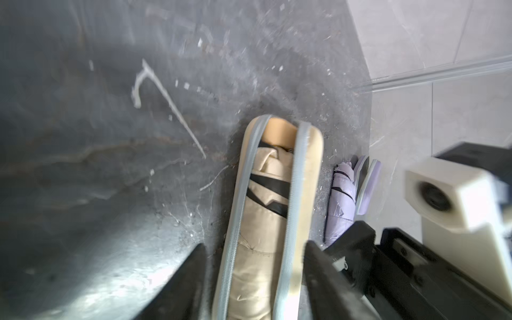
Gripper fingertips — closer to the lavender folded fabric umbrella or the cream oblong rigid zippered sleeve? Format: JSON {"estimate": "cream oblong rigid zippered sleeve"}
